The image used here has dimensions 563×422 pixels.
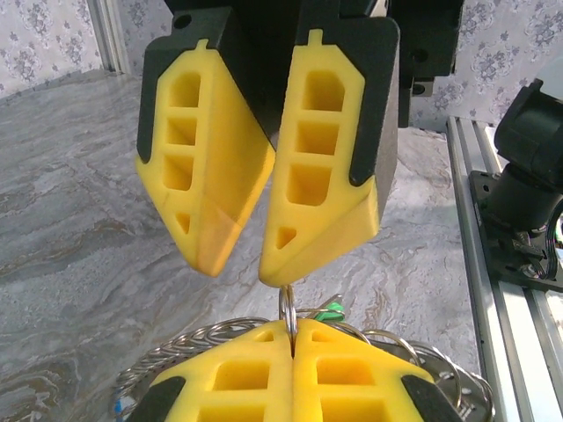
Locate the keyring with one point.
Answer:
(288,305)

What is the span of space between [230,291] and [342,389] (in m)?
0.248

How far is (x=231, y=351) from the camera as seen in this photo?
74 mm

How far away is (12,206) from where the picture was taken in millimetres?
363

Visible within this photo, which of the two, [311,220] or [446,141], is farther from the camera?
[446,141]

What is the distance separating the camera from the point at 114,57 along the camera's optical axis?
76.4cm

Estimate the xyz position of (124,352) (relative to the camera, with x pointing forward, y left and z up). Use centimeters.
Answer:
(24.9, 11.8, -10.2)

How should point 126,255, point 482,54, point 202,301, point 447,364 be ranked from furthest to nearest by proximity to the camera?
point 482,54
point 126,255
point 202,301
point 447,364

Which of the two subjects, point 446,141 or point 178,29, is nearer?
point 178,29

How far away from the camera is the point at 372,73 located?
0.081m

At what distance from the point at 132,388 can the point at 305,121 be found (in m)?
0.228

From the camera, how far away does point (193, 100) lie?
0.105m

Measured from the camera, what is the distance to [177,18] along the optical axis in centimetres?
10.6

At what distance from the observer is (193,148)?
9.7 centimetres

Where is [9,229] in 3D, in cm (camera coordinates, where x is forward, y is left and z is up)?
(33.6, 27.2, -1.7)

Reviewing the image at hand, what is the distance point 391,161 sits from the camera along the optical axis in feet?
0.343

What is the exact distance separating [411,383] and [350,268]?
0.272m

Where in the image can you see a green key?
[330, 310]
